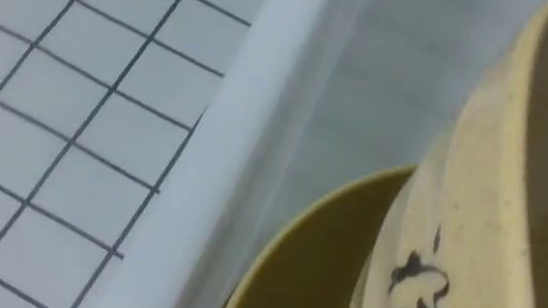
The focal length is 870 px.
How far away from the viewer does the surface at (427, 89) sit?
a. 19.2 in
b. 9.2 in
a. 19.2 in

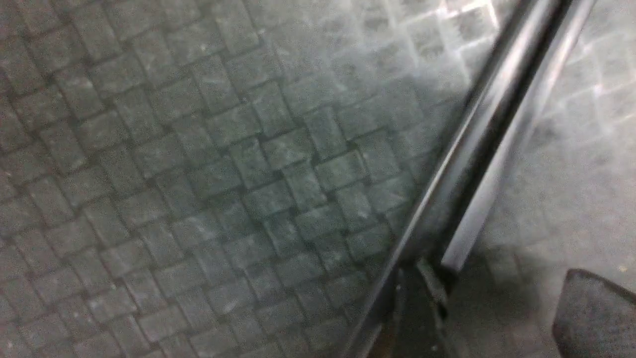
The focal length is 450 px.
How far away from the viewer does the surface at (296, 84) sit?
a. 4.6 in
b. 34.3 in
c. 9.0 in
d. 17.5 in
a. 4.6 in

